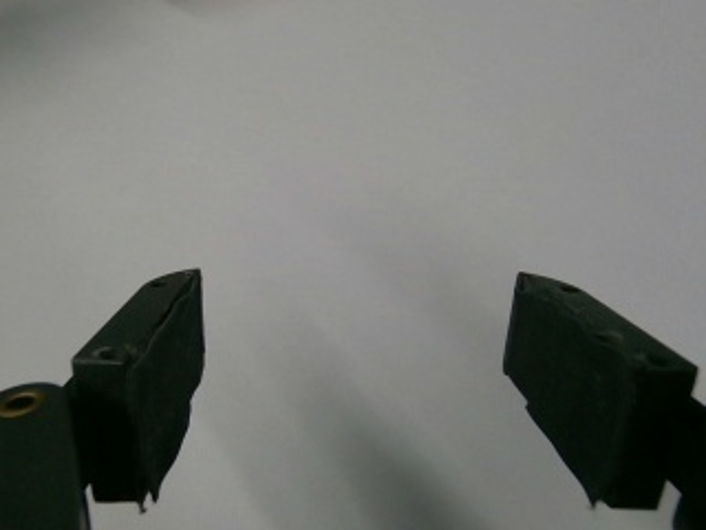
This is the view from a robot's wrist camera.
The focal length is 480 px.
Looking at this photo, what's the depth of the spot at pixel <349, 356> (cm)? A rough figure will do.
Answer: Roughly 16 centimetres from the viewpoint.
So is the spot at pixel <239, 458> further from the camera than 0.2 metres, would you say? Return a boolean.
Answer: false
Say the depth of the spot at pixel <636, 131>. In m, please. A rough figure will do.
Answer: 0.21 metres from the camera.
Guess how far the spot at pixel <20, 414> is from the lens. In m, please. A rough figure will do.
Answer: Maybe 0.06 metres.
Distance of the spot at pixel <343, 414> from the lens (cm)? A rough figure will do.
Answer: I'd say 15 centimetres.
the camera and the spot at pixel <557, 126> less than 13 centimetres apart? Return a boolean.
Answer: false
